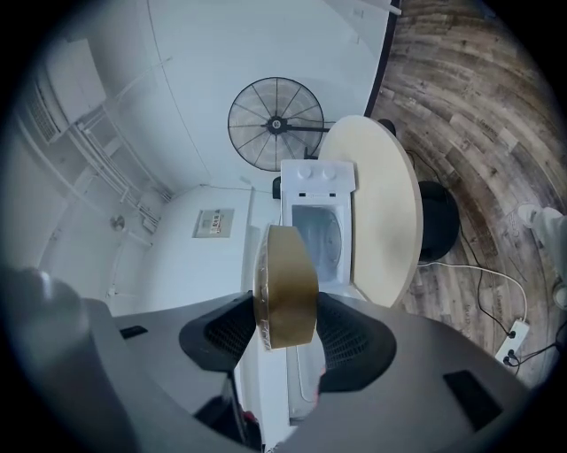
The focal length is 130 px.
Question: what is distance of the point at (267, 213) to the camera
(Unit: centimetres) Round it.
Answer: Depth: 183 cm.

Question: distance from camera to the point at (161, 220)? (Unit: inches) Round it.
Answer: Roughly 68 in.

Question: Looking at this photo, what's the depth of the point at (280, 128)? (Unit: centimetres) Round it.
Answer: 92 cm from the camera.

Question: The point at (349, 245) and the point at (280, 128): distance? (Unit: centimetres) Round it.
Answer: Straight line: 102 cm.

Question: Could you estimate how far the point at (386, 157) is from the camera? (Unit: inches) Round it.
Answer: Approximately 10 in.

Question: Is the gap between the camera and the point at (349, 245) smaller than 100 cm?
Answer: yes

